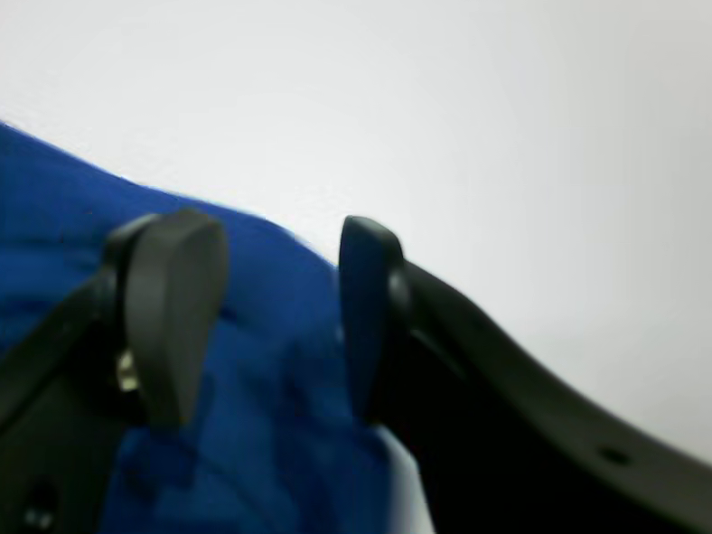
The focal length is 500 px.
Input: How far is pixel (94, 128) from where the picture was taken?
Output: 22.3 cm
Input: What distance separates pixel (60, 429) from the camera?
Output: 6.7 cm
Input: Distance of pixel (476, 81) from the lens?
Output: 26.9 cm
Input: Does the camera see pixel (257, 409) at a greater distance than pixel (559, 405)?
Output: Yes
